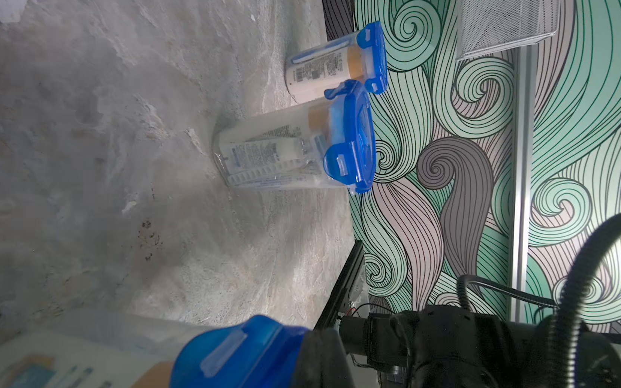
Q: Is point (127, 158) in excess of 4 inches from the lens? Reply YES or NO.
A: YES
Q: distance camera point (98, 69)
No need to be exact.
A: 0.16 metres
